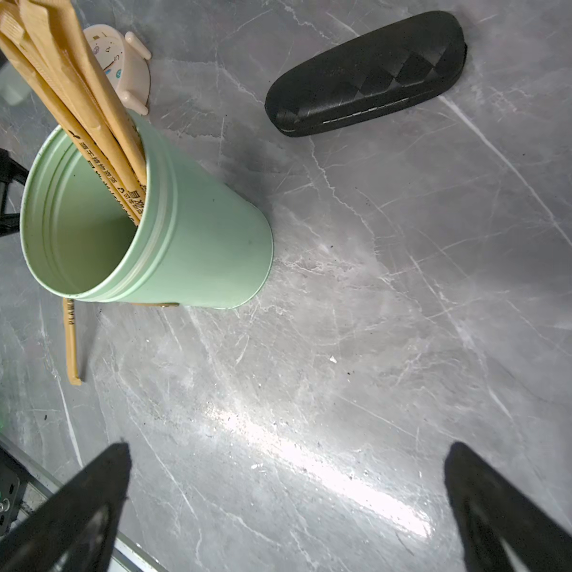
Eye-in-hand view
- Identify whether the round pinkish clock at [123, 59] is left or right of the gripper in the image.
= left
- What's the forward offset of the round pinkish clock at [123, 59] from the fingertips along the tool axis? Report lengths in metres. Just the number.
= 0.363
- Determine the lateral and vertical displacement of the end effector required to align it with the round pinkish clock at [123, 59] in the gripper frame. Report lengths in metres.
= left: 0.177, up: 0.133
